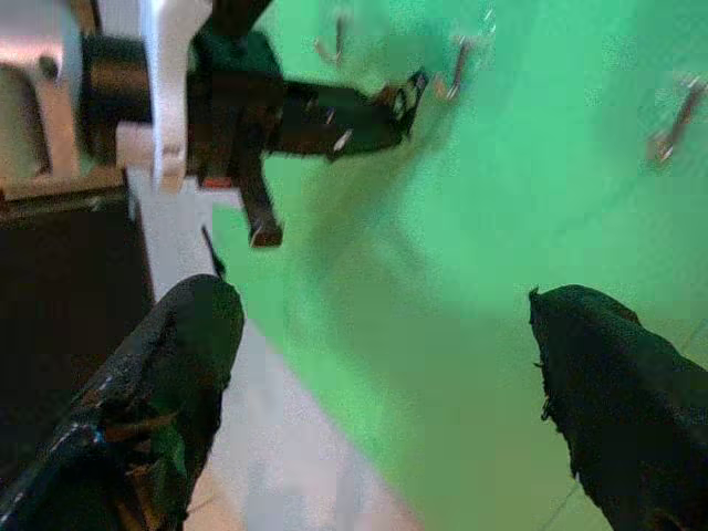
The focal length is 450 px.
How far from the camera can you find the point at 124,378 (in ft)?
0.21

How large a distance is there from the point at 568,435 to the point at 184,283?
8.2 cm

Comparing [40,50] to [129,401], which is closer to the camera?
[129,401]

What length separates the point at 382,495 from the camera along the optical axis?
13.79 inches

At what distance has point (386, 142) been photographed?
22.6 centimetres

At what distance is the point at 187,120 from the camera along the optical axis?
0.16 m

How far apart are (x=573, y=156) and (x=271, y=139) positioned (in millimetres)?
124

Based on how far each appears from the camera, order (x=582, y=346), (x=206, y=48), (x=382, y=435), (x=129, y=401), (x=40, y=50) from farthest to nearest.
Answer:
(x=382, y=435), (x=206, y=48), (x=40, y=50), (x=582, y=346), (x=129, y=401)

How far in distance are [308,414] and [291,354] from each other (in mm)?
59

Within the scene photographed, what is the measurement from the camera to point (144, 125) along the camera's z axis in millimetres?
158

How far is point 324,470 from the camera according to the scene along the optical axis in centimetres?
42.0

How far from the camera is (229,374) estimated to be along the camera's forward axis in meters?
0.09

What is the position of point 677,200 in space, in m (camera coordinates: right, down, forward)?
(0.112, -0.021, 0.153)

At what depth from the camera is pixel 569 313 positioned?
0.288 feet

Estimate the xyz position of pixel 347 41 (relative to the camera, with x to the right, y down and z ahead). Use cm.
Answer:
(-0.3, -12.5, 25.4)

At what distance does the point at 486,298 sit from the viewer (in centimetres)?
22.6

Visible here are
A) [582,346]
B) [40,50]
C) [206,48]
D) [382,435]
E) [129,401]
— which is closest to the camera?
[129,401]

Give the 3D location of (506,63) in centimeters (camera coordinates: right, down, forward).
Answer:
(6.5, -8.4, 18.8)

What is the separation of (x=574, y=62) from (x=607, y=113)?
0.02 meters

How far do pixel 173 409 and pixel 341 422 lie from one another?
0.33 m

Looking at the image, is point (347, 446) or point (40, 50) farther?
point (347, 446)

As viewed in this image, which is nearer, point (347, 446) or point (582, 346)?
point (582, 346)

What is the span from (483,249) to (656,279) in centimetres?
7.5
